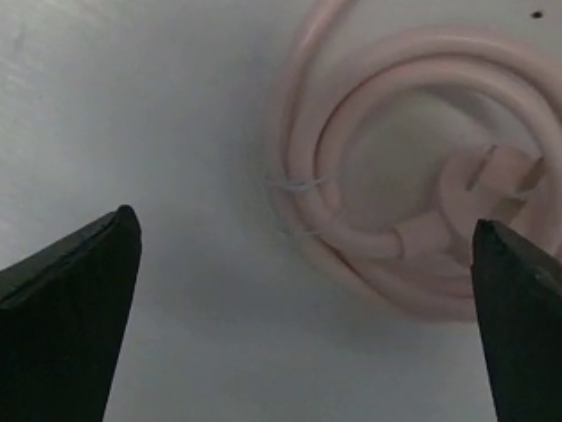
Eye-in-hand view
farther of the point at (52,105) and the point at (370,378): The point at (370,378).
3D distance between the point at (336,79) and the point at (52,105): 7 cm.
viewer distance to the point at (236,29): 19 cm.
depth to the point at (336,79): 18 cm.
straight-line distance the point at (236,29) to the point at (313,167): 4 cm.
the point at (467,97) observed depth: 21 cm.
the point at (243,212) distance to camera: 20 cm.
